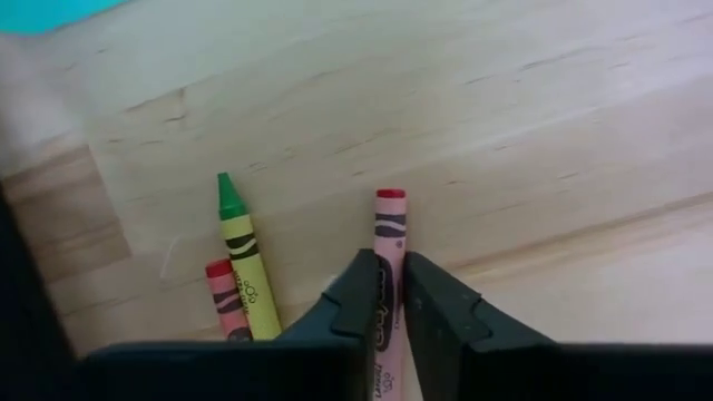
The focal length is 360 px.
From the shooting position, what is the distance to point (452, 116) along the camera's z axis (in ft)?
0.326

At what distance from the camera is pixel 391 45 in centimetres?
9.8

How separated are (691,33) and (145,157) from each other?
15.4 centimetres

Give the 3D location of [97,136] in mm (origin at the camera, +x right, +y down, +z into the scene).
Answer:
(-80, -21, 110)

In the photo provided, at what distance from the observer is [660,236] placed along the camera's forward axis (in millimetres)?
99

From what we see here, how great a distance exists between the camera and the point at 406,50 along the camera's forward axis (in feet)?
0.322

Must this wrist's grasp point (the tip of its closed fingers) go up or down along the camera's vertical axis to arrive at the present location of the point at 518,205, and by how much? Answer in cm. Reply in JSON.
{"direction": "up", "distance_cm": 1.9}

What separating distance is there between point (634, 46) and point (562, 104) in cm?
2.2

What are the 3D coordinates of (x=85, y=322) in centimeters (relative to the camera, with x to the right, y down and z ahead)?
(-9.2, 4.0, 11.9)

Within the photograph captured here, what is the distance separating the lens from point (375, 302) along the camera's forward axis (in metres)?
0.074

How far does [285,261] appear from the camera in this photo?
0.109 m

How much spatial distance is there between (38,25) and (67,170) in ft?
0.140

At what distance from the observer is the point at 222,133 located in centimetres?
10.6

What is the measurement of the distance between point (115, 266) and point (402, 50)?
0.365 feet

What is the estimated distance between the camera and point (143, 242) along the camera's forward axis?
0.113 meters

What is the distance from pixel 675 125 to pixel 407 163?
0.234ft

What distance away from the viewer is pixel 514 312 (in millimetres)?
106

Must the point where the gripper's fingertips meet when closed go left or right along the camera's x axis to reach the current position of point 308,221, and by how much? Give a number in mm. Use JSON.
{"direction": "left", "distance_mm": 25}

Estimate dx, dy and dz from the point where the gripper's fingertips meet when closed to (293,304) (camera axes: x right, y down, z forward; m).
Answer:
(-0.030, 0.012, 0.002)

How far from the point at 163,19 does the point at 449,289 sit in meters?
0.107

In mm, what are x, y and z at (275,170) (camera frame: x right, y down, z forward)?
(-25, -10, 106)

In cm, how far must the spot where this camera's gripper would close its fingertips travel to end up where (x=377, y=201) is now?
2.3
